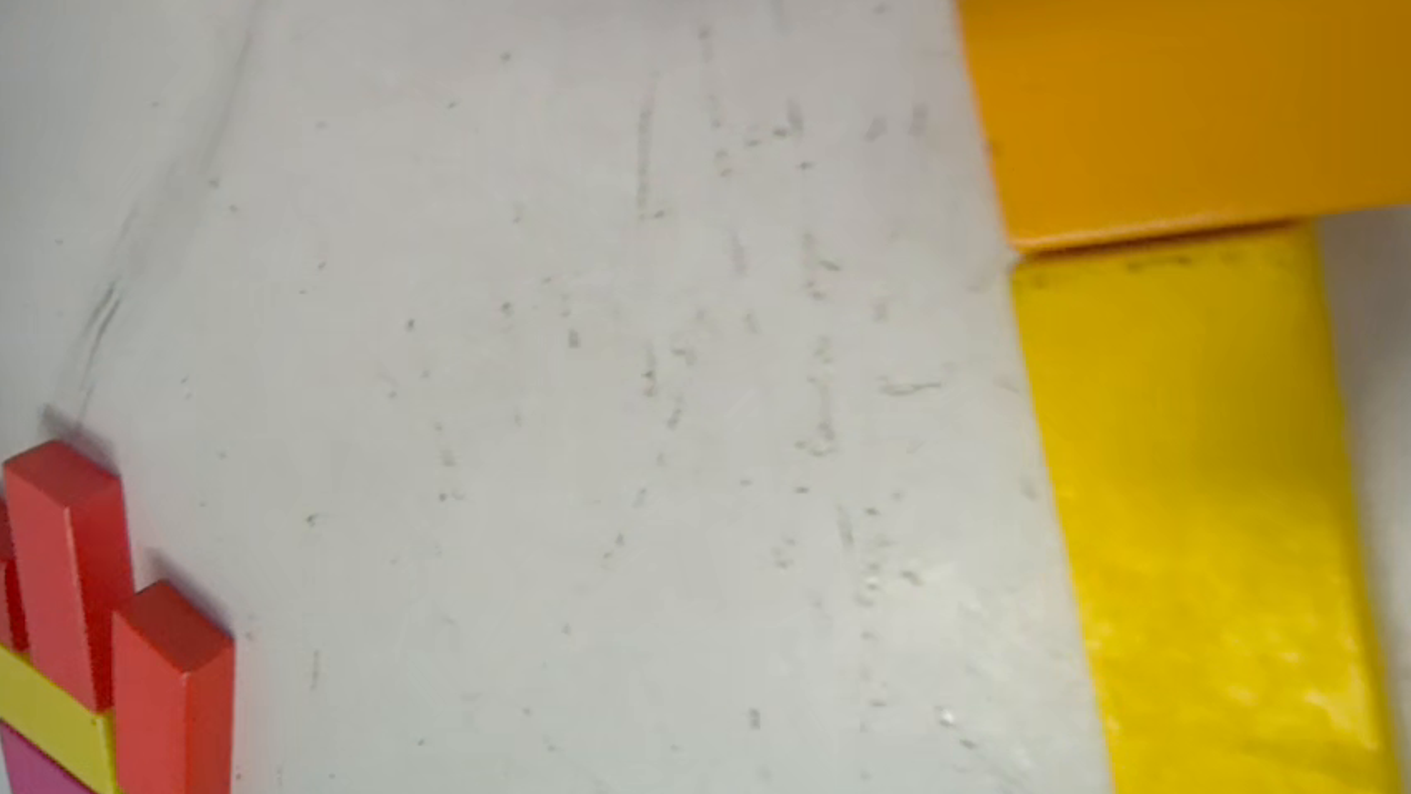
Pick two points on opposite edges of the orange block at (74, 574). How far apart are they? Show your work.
Actual size ≈ 6.6 cm
Edges: (58, 441), (92, 709)
Apparent size = √((92 − 58)² + (709 − 441)²) = 270 px
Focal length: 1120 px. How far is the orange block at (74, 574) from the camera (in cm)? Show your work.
Depth = focal length × actual size / apparent size = 1120 × 6.6 / 270 = 27.4 cm
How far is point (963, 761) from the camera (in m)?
0.165
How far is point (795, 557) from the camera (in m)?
0.172
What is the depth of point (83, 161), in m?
0.255
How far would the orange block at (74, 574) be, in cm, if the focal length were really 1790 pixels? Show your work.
Depth = focal length × actual size / apparent size = 1790 × 6.6 / 270 = 43.8 cm
